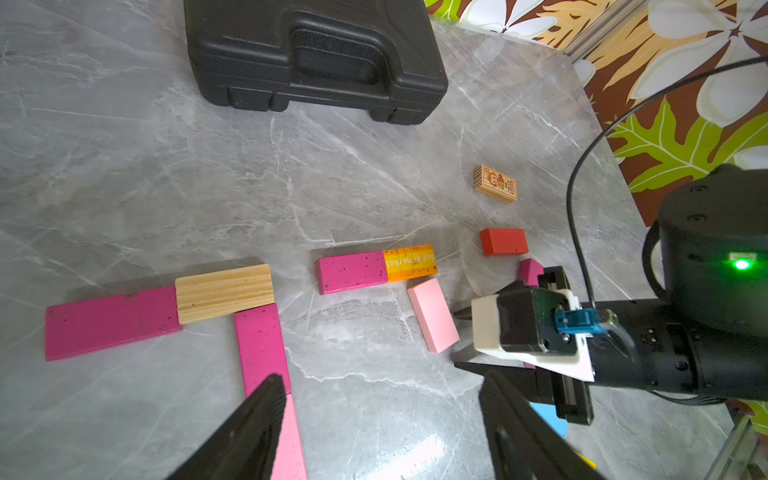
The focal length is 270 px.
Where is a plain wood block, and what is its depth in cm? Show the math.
Pixel: (225, 293)
Edge pixels: (220, 271), (227, 314)
Size in the image = √((227 - 220)² + (314 - 271)²) = 44 px
Real size ≈ 2.9 cm
Depth = focal length · real size / size in the image = 270 · 2.9 / 44 = 17.8 cm
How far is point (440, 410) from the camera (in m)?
0.25
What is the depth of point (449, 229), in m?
0.31
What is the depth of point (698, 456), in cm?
38.7
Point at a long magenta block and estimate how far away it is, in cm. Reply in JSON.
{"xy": [109, 323], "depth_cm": 16.1}
